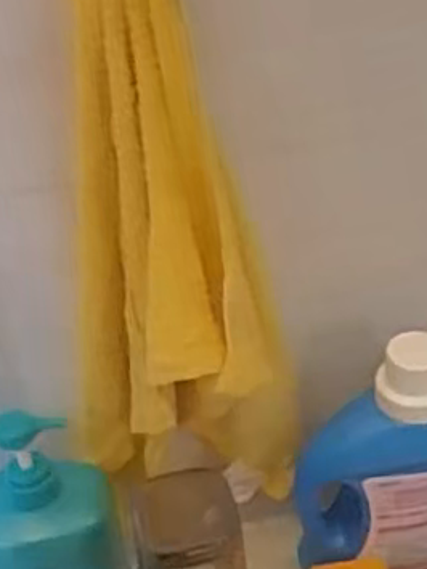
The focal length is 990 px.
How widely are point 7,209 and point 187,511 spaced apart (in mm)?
227

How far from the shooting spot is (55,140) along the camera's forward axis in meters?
0.617

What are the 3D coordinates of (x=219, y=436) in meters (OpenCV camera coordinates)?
(0.004, 0.115, 0.743)

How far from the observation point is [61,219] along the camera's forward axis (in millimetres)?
641

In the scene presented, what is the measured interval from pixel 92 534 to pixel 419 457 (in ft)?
0.798

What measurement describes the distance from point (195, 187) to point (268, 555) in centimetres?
36.8

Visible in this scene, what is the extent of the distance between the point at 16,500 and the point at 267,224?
0.309 m

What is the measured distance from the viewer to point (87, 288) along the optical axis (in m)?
0.671

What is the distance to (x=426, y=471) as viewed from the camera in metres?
0.716

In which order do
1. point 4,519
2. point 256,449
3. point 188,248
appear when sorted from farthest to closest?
point 256,449
point 4,519
point 188,248

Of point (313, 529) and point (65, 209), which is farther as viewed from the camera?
point (313, 529)

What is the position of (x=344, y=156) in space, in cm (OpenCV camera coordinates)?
(10.0, -9.7, 76.1)

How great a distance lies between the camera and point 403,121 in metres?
0.724

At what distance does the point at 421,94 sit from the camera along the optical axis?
2.294 ft

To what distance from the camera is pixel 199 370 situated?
0.625m

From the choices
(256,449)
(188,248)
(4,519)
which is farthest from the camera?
(256,449)

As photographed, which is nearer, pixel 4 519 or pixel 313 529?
pixel 4 519

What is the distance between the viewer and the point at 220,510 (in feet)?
2.050

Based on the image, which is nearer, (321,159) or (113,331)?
(113,331)

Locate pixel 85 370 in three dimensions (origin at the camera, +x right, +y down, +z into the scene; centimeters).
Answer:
(-9.4, 6.4, 72.5)

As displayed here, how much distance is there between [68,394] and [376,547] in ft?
0.867

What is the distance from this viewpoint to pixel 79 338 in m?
0.706

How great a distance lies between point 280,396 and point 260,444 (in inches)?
2.48
